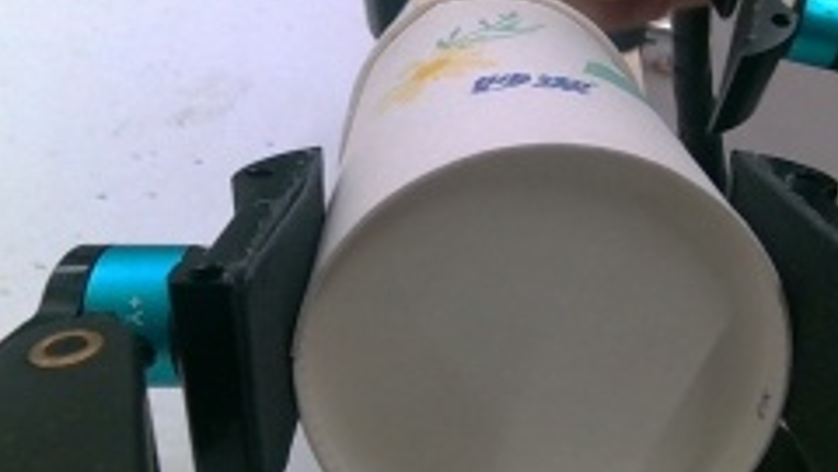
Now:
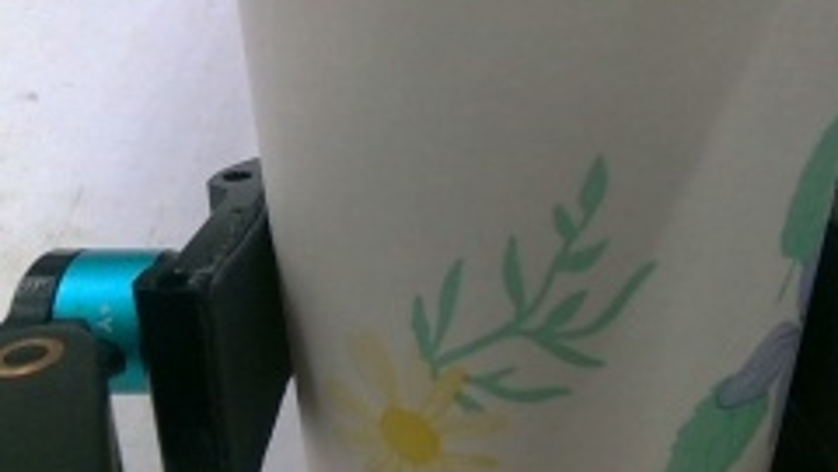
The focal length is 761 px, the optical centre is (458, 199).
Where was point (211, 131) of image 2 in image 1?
hidden
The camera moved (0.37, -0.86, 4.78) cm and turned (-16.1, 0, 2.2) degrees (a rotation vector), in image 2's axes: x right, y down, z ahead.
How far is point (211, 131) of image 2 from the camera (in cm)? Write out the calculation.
Same point in image 1: hidden, so can't triangulate
Estimated depth ≈ 22.2 cm
